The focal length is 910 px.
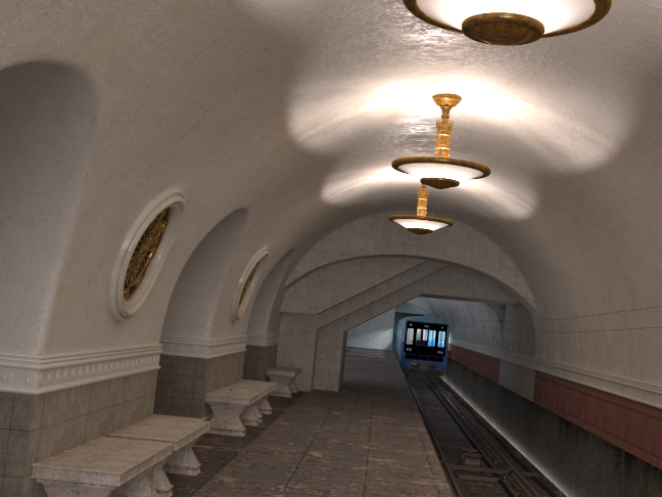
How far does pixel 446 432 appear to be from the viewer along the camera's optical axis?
81.8 ft

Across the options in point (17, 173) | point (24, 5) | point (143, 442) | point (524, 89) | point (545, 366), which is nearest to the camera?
point (24, 5)

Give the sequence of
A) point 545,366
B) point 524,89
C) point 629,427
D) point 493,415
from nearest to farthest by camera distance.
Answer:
1. point 524,89
2. point 629,427
3. point 545,366
4. point 493,415

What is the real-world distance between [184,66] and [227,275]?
6.45 m

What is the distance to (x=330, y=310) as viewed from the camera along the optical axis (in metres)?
20.3

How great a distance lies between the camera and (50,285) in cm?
620

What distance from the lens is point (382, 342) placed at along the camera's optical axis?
2217 inches

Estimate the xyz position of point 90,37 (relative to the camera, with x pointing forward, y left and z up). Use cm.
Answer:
(470, 124, 109)

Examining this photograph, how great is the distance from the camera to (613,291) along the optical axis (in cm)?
1211

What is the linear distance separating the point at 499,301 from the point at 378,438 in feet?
28.5

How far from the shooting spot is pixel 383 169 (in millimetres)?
13441

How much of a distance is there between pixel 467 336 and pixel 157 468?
27641mm

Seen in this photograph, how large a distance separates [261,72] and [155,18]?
6.38 ft

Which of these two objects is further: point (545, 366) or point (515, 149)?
point (545, 366)

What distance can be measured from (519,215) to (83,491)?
969 centimetres

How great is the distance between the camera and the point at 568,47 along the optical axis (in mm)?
6942

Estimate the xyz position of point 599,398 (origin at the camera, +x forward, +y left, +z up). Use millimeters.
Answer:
(13484, -4005, -2233)

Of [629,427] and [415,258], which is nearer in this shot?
[629,427]

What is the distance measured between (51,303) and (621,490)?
8.86 meters

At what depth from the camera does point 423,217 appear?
44.2 ft

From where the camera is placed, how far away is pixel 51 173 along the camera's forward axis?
591 cm

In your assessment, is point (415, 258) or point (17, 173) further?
point (415, 258)

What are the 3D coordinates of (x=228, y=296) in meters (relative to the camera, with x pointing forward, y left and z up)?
(12.85, 1.44, -0.66)
